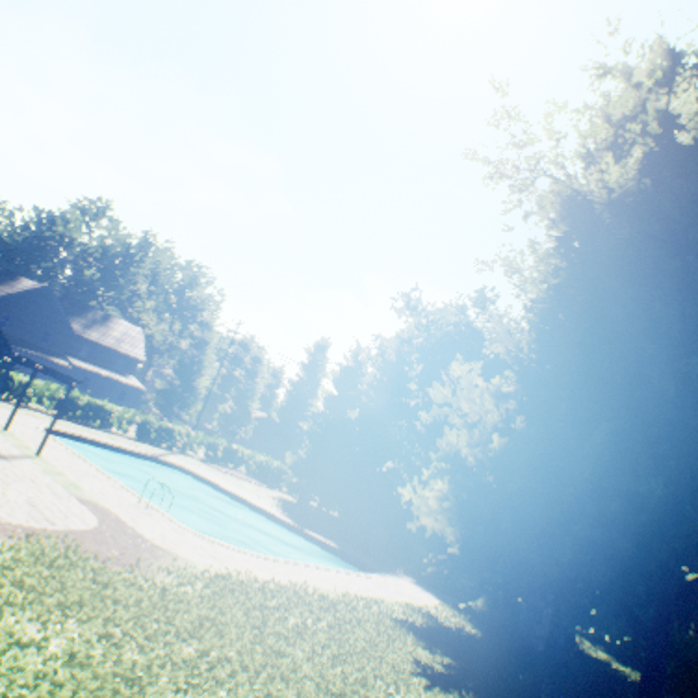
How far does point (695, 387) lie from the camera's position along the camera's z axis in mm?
20375

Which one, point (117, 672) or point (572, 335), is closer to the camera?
point (117, 672)

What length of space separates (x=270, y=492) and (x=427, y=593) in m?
19.4

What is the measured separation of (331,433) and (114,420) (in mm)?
16083

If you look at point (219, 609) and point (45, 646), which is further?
point (219, 609)

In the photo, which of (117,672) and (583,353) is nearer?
(117,672)

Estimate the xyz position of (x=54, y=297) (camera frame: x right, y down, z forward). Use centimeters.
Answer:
(-3656, -676, 7546)

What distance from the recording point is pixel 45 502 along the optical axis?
17.8 metres

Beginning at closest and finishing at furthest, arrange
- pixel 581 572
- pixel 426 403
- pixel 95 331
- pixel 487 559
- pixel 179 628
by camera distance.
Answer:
pixel 179 628 < pixel 581 572 < pixel 487 559 < pixel 426 403 < pixel 95 331

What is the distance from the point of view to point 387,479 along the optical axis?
132ft

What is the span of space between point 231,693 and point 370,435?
1239 inches

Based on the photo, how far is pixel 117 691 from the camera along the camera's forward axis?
29.2 ft

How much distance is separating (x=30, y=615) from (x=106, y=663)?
65.1 inches

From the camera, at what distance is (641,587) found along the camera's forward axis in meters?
20.1

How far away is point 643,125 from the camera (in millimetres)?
22520

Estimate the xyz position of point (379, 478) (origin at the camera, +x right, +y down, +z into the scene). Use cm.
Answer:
(216, 826, 4035)

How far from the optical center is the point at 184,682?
982cm

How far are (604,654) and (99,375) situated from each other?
65.3 m

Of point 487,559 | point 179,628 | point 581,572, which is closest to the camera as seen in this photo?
point 179,628

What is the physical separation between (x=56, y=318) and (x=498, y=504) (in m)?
69.9

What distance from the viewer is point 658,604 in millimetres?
18233

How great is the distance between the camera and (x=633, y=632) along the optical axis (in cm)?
1942

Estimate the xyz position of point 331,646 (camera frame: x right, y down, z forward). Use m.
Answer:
(-0.34, 6.56, 14.20)
